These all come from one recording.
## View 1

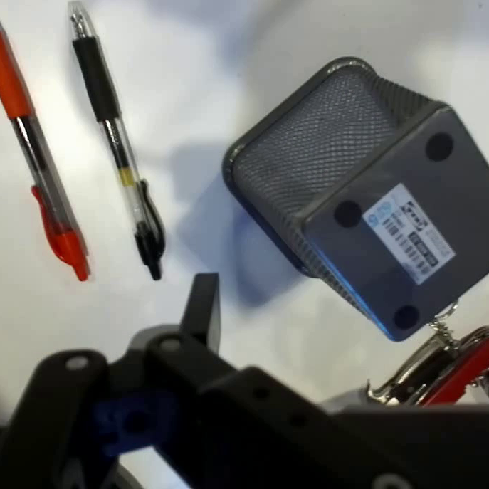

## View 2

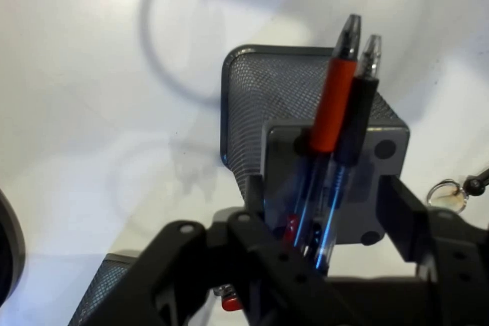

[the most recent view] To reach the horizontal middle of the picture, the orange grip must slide left.
